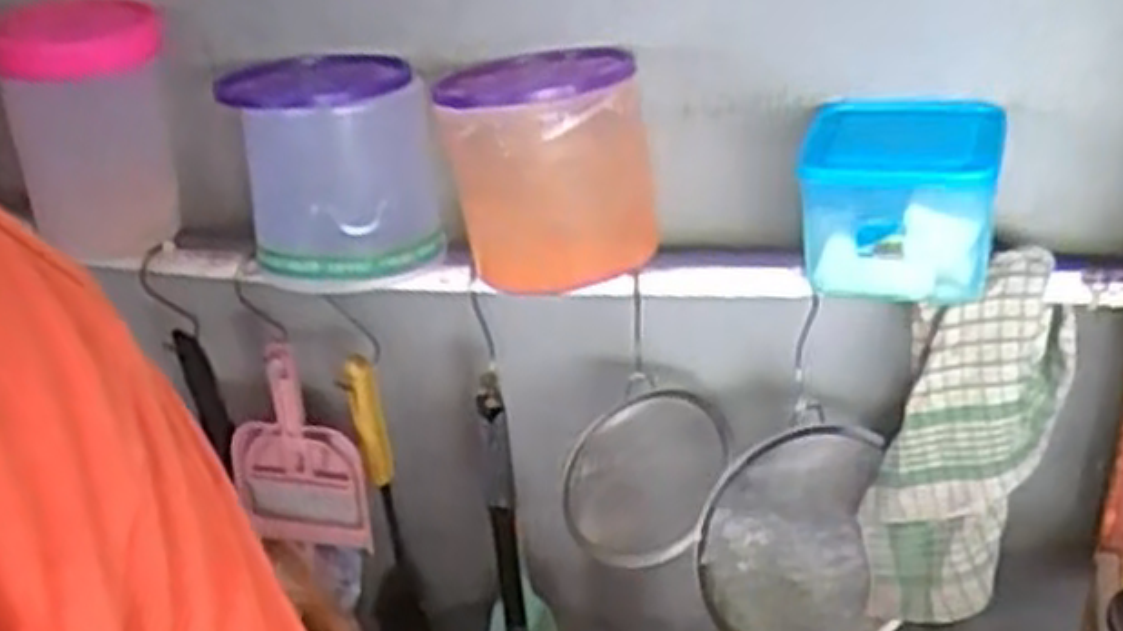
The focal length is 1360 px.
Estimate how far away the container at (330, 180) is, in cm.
100.7
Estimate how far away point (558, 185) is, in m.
0.899
